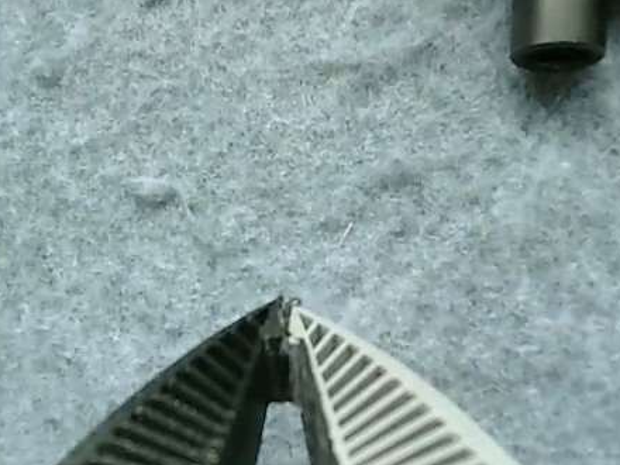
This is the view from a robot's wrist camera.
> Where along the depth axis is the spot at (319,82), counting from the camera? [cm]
14.7 cm
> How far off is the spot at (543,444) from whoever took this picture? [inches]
5.0 in
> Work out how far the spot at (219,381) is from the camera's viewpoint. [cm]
10.6 cm
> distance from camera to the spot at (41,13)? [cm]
17.2 cm
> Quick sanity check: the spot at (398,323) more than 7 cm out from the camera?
Yes
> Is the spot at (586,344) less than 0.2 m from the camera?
Yes
